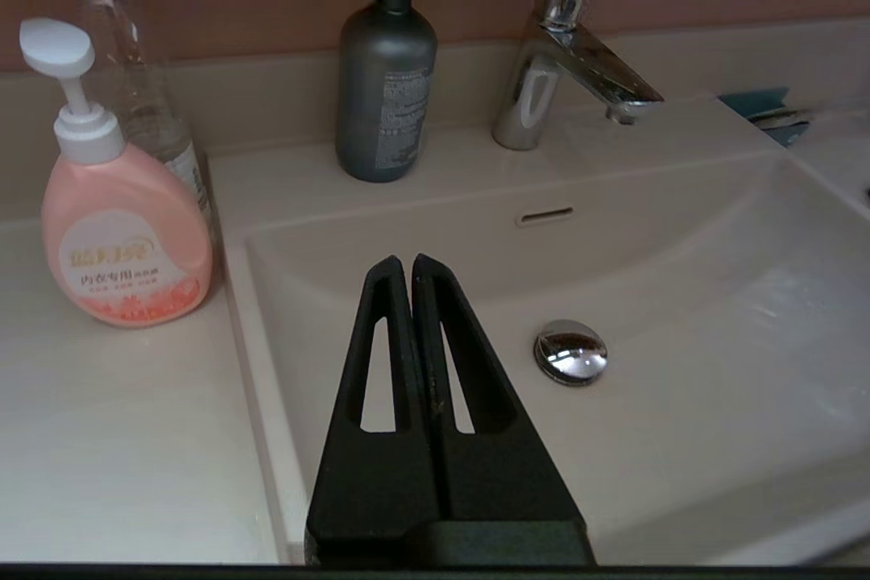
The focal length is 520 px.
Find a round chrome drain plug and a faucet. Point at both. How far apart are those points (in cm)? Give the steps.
Round chrome drain plug: pixel (569, 347), depth ≈ 48.9 cm
Faucet: pixel (558, 49), depth ≈ 45.8 cm
Offset in the image plane ≈ 26.8 cm
Depth offset = 48.9 - 45.8 = 3.1 cm
Distance = sqrt(offset in the image plane^2 + depth offset^2) = sqrt(26.8^2 + 3.1^2) = 27.0 cm
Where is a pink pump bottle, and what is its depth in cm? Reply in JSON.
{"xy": [125, 236], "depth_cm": 38.3}
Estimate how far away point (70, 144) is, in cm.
32.4
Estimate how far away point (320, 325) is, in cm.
48.6
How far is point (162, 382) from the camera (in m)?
0.42
